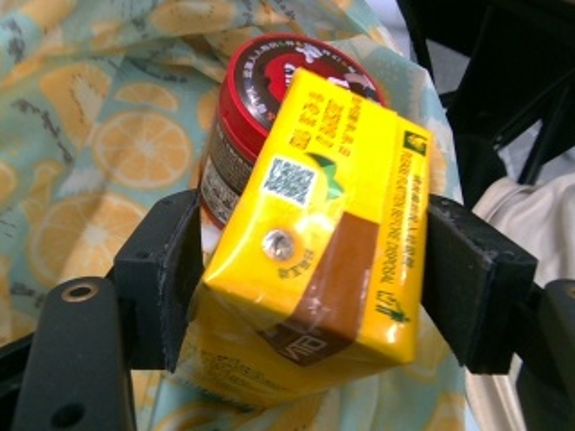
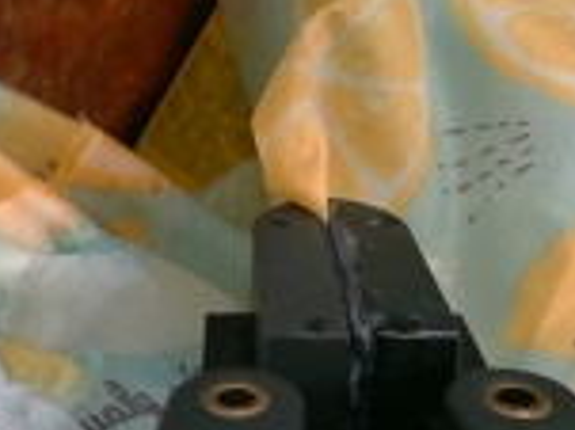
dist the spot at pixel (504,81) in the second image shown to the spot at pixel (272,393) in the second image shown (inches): 3.2
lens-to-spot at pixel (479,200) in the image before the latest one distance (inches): 12.2
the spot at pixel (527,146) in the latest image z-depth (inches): 4.9
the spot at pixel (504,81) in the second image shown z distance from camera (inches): 5.4
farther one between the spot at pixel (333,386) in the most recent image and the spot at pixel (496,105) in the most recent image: spot at pixel (496,105) in the most recent image
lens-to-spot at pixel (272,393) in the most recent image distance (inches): 2.9
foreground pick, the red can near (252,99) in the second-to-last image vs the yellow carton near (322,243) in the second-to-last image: yellow carton
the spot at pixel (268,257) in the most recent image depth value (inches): 3.8
